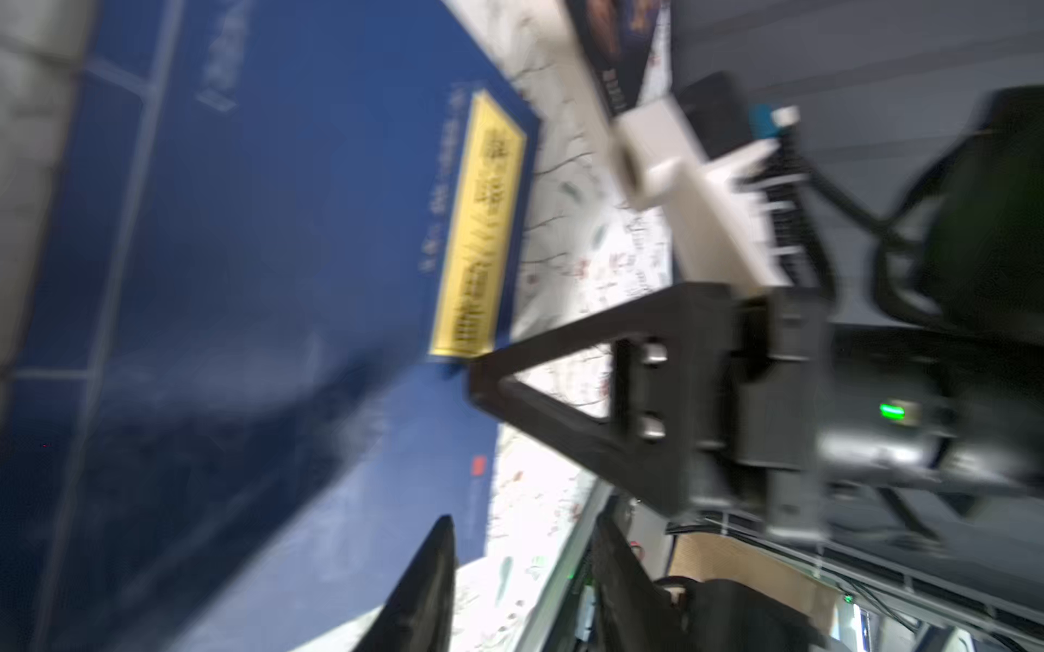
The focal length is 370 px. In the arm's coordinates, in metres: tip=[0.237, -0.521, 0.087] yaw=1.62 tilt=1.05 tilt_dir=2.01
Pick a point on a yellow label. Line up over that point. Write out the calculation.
Yellow label: pixel (495, 141)
Going straight down, the gripper lands at: (386, 474)
Gap right in the picture ≈ 0.058 m
Gap up in the picture ≈ 0.114 m
Picture right, in the arm's axes = (cos(yaw), sin(yaw)) = (cos(1.62), sin(1.62)) = (-0.049, 0.999)
Picture up, in the arm's axes = (-sin(yaw), cos(yaw)) = (-0.999, -0.049)
Move = gap right × picture right + gap up × picture up = 0.058 × (-0.049, 0.999) + 0.114 × (-0.999, -0.049) = (-0.117, 0.052) m
Target = tip + move = (0.237, -0.521) + (-0.117, 0.052) = (0.120, -0.469) m
Length of the move = √((-0.117)² + 0.052²) = 0.128 m
Already lined up (within 0.02 m)? 0.128 ≥ 0.02, so no
